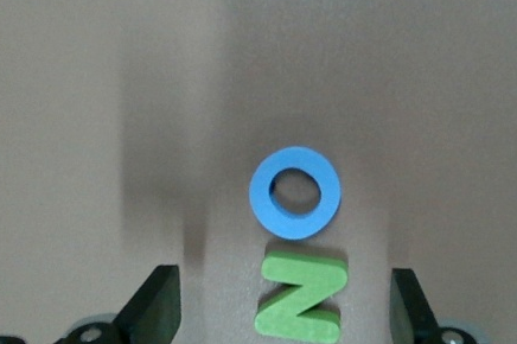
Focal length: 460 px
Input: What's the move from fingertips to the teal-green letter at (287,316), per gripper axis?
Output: 1 mm right / 7 mm down / 1 mm forward
